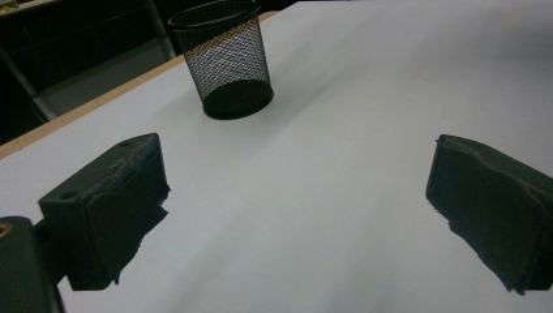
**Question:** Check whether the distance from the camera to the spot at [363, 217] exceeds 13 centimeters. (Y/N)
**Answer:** Y

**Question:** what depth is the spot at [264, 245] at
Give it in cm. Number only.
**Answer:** 18.1

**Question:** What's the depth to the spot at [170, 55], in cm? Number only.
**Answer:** 181.7

